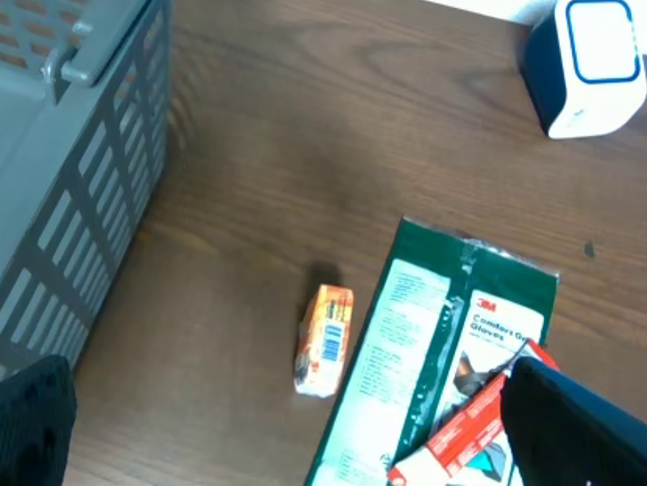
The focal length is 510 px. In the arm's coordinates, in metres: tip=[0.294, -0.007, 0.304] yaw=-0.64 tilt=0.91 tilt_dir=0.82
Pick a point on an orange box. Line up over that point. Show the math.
Orange box: at (324, 328)
Where the gripper would land: (222, 428)
Offset right in the image ≈ 0.066 m
Offset up in the image ≈ 0.065 m
Image right, in the arm's axes = (cos(yaw), sin(yaw)) = (cos(-0.64), sin(-0.64)) = (0.802, -0.597)
Image up, in the arm's axes = (-sin(yaw), cos(yaw)) = (0.597, 0.802)
Move = offset right × image right + offset up × image up = 0.066 × (0.802, -0.597) + 0.065 × (0.597, 0.802) = (0.092, 0.013) m
Target = tip + move = (0.294, -0.007) + (0.092, 0.013) = (0.386, 0.006) m
Length of the move = √(0.092² + 0.013²) = 0.093 m
Lined up before the move (within 0.02 m)? 0.093 ≥ 0.02, so no
